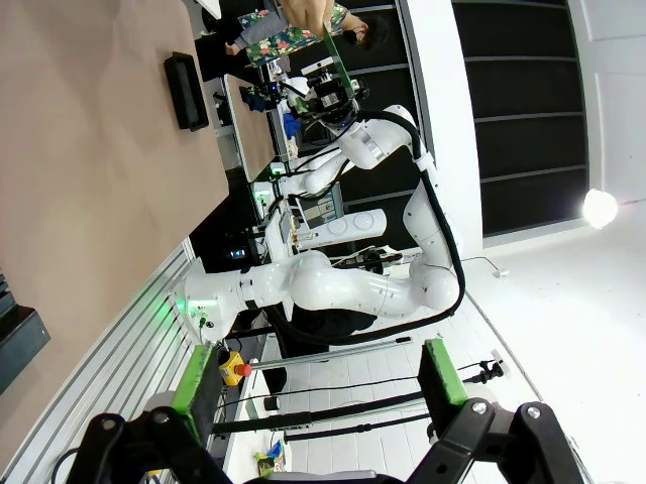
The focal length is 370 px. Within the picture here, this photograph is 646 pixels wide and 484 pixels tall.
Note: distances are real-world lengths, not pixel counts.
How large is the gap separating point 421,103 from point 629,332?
12.233 ft

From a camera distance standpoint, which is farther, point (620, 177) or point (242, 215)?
point (620, 177)

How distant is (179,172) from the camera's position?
2.276 ft

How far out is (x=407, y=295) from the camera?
2.929 feet

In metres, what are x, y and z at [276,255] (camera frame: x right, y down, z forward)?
(-0.290, 0.049, 2.307)

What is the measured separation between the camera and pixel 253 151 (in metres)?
2.08

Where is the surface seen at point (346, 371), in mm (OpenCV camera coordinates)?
(248, 1228, 3479)

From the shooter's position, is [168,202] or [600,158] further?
[600,158]

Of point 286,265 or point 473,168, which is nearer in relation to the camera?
point 286,265

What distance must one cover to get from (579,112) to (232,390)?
6116mm

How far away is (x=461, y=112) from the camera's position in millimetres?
4307

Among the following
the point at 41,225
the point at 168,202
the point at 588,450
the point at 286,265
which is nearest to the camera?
the point at 41,225

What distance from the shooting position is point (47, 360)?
26.9 cm

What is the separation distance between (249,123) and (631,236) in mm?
5641

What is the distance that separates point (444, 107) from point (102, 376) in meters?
4.70

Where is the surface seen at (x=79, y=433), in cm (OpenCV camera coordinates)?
(-37.3, 28.5, 42.1)

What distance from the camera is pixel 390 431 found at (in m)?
2.67

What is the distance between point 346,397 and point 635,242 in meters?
4.77

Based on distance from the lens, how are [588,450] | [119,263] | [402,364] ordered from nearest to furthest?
[119,263] < [588,450] < [402,364]

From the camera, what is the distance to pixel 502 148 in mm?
4633

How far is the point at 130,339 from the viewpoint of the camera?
642 millimetres

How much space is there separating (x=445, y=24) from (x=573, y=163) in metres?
2.99

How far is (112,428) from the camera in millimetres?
90
